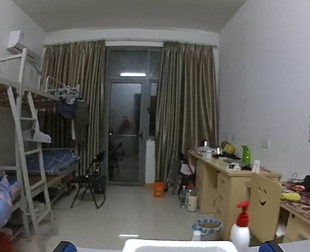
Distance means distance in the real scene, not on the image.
The estimated distance from the spot at (126, 55) to the spot at (114, 94) is 2.7 feet.
Behind the spot at (102, 214), at a greater camera distance, sits the spot at (72, 87), by 4.1 feet.
Measured from the camera, the spot at (274, 216) is 3.4 feet away.
Going straight from the spot at (274, 216) to the spot at (72, 87) covers 12.3 feet.
In the depth comparison of the spot at (126, 55) and the spot at (166, 223), the closer one is the spot at (166, 223).
Looking through the camera, the spot at (114, 94) is about 13.5 feet away.
